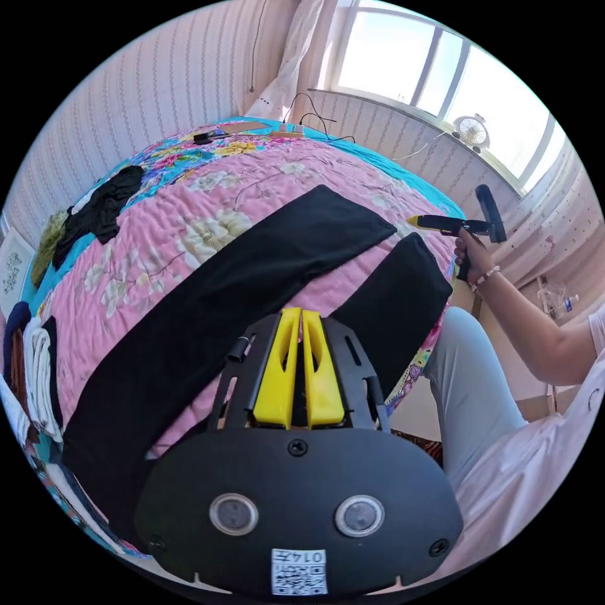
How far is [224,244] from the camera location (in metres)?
0.31

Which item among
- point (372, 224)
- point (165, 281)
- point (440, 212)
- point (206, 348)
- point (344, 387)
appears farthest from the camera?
point (440, 212)

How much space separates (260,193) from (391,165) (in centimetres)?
68.9

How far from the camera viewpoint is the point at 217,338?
236mm

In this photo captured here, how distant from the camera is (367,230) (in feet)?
1.17

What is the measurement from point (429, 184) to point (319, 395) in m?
1.00

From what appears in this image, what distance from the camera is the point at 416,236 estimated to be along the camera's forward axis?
380 mm

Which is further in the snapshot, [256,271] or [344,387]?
[256,271]

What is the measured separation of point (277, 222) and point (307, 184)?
200 millimetres

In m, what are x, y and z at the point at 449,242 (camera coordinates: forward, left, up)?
(0.409, -0.432, 0.198)

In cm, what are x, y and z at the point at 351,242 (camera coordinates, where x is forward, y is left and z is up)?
(33.3, -9.2, 13.1)

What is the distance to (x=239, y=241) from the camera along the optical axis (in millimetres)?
307

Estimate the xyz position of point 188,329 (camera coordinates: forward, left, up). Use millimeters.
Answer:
(234, 177, -32)

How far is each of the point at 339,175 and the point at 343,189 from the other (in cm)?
10.0

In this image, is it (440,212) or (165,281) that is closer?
(165,281)

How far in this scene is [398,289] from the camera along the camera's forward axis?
0.31m

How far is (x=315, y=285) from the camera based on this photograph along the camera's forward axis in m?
0.29

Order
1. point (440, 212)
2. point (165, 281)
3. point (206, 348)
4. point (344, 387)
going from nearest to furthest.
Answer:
point (344, 387) → point (206, 348) → point (165, 281) → point (440, 212)

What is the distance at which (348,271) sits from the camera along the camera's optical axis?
1.021 ft

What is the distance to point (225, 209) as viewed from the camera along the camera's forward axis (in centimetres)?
34.8

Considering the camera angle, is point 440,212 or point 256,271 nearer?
point 256,271

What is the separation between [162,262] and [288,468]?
0.40 m

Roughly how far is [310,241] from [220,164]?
48.7cm
